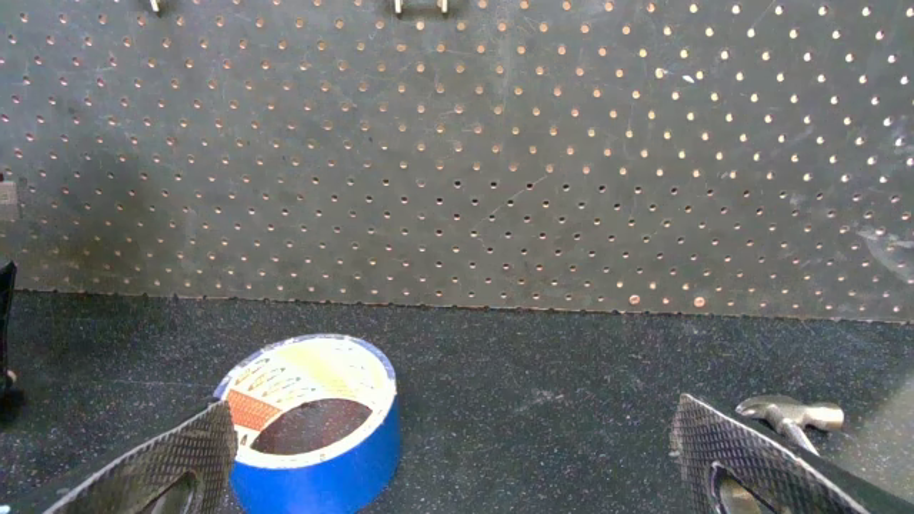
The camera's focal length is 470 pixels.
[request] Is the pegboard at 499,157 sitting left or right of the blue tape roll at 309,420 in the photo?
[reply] Right.
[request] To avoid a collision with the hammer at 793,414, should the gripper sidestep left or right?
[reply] Left.
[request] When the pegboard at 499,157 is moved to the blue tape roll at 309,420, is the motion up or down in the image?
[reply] Down.
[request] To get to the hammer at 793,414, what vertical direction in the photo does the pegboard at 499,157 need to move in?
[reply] Down.
